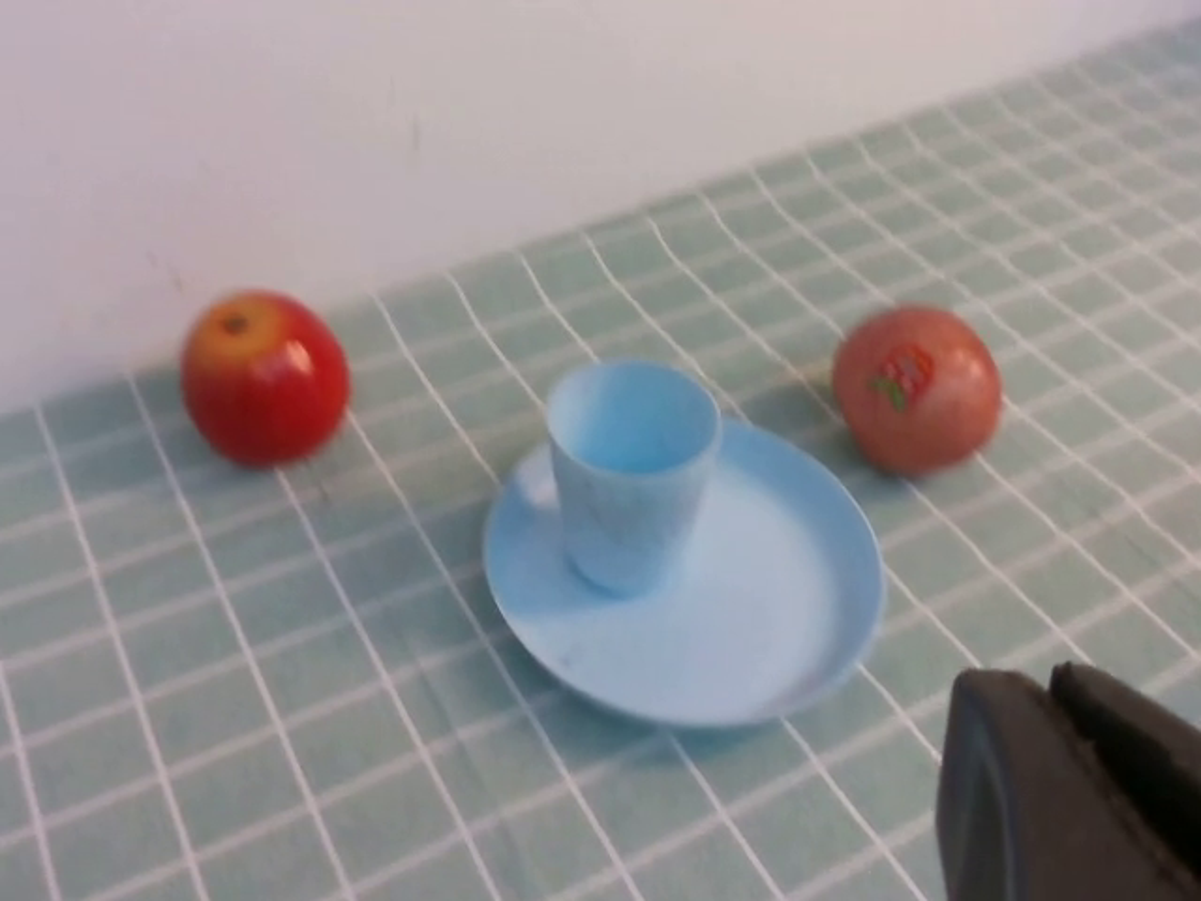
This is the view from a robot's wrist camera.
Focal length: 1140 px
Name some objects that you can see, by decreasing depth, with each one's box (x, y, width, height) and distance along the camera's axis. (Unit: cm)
- red apple: [831, 306, 171, 171], 55.0 cm
- red apple: [182, 289, 169, 178], 53.6 cm
- light blue cup: [548, 360, 174, 235], 53.2 cm
- light blue plate: [484, 422, 402, 306], 52.8 cm

